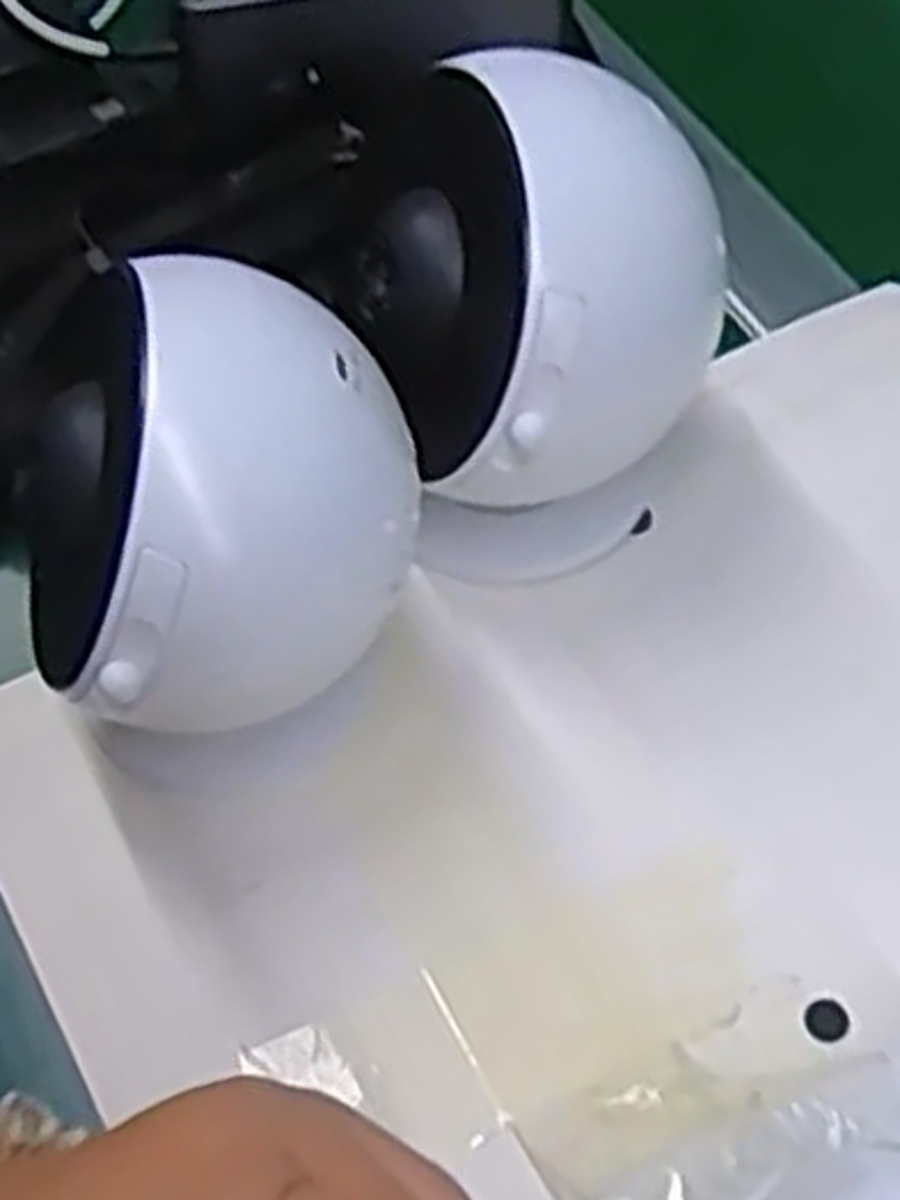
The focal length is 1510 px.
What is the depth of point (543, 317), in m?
0.350
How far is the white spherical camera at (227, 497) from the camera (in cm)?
34.2
